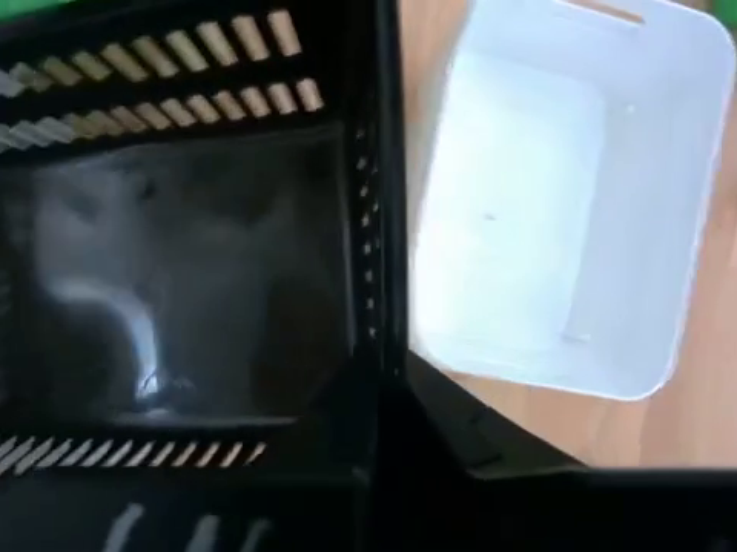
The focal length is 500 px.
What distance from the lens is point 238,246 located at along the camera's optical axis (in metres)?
0.198

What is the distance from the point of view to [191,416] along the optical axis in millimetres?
206

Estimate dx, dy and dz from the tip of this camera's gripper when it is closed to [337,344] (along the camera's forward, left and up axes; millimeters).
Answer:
(83, 14, -7)

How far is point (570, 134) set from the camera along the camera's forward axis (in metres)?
0.325

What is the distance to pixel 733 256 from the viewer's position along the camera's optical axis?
0.380 m

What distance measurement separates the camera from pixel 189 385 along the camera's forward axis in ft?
0.671

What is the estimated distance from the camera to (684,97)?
0.274 m

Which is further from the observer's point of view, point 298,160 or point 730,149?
point 730,149

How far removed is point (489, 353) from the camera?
0.311 meters

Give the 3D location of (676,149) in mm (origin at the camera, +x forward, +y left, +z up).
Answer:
(276, -162, 67)

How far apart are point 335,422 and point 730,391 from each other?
41.9 cm

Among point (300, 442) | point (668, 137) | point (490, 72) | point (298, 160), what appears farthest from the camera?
point (490, 72)

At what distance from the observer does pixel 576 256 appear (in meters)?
0.336

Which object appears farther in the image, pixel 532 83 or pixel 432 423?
pixel 532 83

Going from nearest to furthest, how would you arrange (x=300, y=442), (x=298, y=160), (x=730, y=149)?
(x=300, y=442), (x=298, y=160), (x=730, y=149)

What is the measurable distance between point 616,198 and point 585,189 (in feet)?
0.070

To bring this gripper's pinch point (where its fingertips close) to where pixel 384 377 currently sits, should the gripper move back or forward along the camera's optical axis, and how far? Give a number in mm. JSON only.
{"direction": "back", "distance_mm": 20}

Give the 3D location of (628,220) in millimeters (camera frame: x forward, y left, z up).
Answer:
(300, -150, 32)

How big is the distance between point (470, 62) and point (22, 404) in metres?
0.306

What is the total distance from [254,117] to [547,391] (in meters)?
0.275

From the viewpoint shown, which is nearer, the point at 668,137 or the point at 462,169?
the point at 668,137

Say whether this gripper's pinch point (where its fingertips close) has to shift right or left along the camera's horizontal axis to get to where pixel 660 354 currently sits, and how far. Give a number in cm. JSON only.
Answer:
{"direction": "right", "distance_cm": 13.6}

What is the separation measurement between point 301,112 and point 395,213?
0.104 m

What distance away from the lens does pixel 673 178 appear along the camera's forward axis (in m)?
0.274

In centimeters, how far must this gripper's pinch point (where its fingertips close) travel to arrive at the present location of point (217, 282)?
11.2

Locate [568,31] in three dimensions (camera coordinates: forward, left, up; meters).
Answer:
(0.267, -0.103, 0.127)

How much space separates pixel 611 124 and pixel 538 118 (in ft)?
0.140
